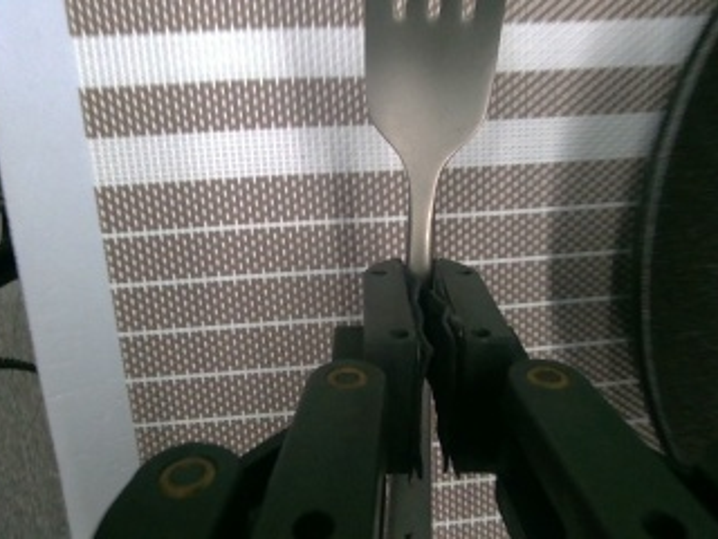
the surface at x=63, y=376 z distance from camera ... 5.0 inches
the surface at x=250, y=293 z distance from camera ... 4.9 inches
the surface at x=66, y=351 z distance from camera ... 5.0 inches
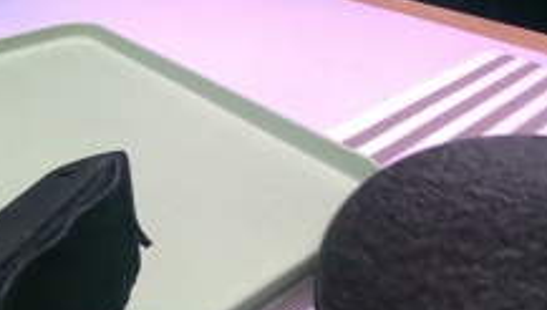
the surface at x=99, y=253 z distance from camera ... 3.3 inches
the surface at x=197, y=104 z distance from camera ... 14.8 inches
the surface at x=16, y=155 z distance from camera ... 13.1 inches
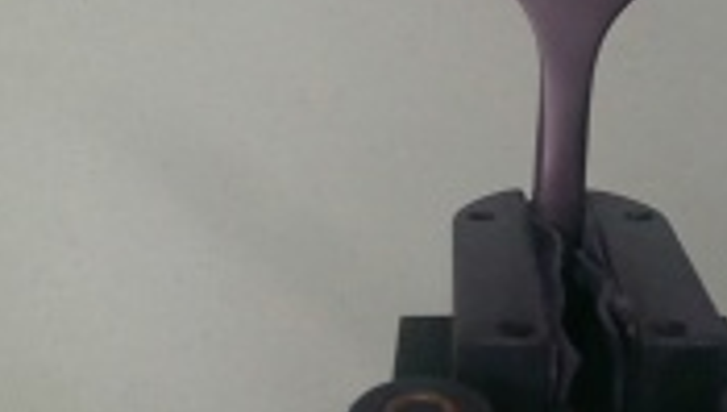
the surface at x=164, y=305 z distance from camera ... 8.1 inches
the surface at x=139, y=339 z distance from camera ... 8.1 inches
the surface at x=612, y=355 z distance from camera ... 3.1 inches
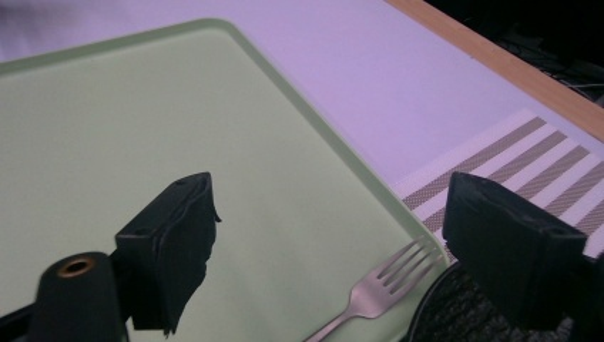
the surface at x=453, y=154 z distance from camera ... 11.1 inches
the surface at x=365, y=247 z distance from camera ... 8.6 inches
the surface at x=408, y=39 z distance from camera ... 15.8 inches
